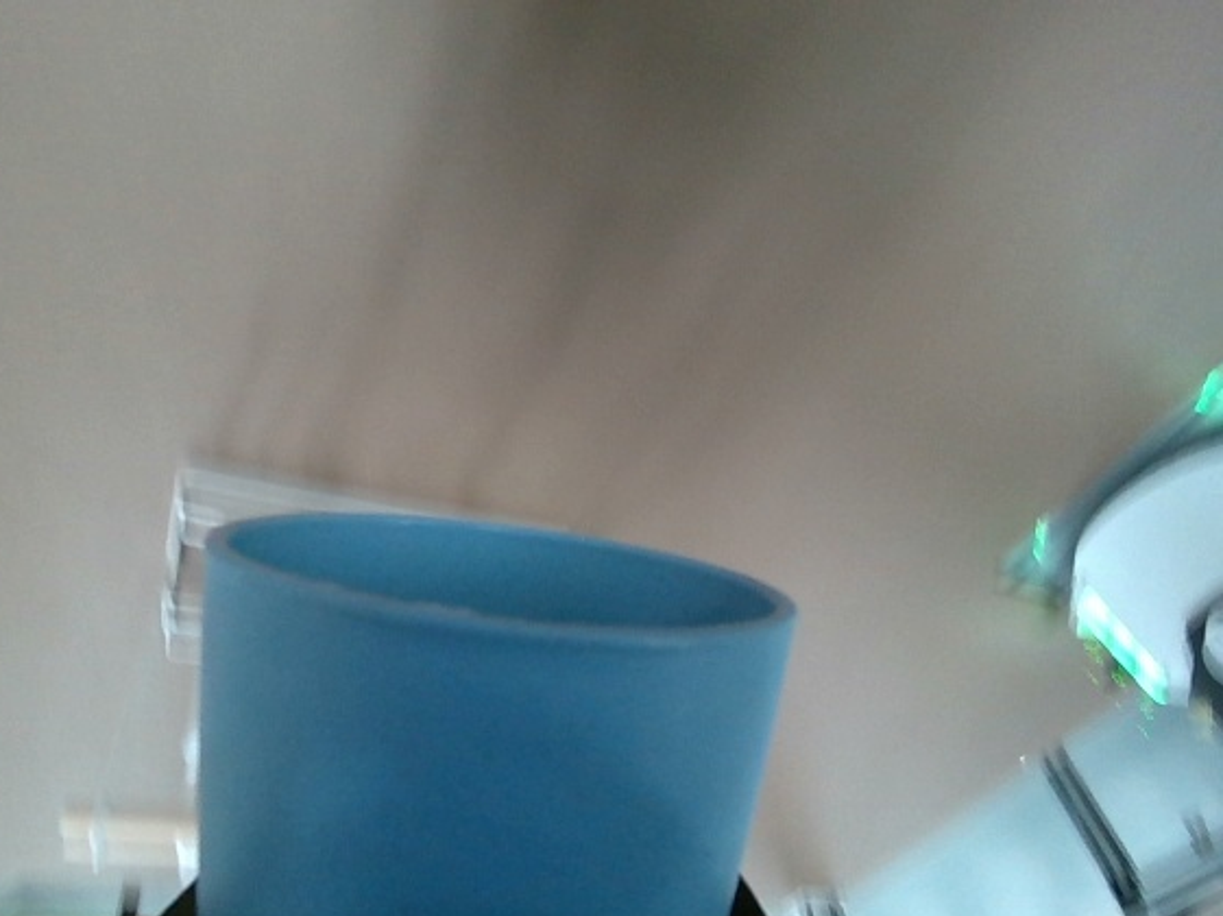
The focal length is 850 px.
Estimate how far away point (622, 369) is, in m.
0.436
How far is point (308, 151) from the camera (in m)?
0.345
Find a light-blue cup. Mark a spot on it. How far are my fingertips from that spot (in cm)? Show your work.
Where the fingertips would meet: at (479, 852), depth ≈ 16.4 cm
Light-blue cup: at (482, 786), depth ≈ 8.9 cm
Forward = object depth − fingertip depth = 8.9 − 16.4 = -7.5 cm
Right of the fingertips ≈ 0.5 cm
Down from the fingertips ≈ -3.6 cm
Total distance = √(forward² + right² + down²) = √((-7.5)² + 0.5² + (-3.6)²) = 8.3 cm
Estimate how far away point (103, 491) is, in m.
0.453
